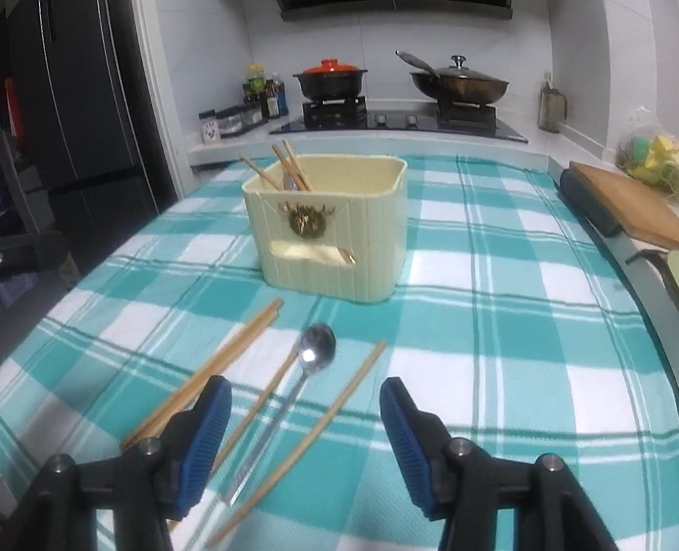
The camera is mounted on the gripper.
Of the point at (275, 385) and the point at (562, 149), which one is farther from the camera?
point at (562, 149)
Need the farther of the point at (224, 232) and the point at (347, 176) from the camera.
point at (224, 232)
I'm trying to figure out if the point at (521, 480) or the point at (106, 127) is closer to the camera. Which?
point at (521, 480)
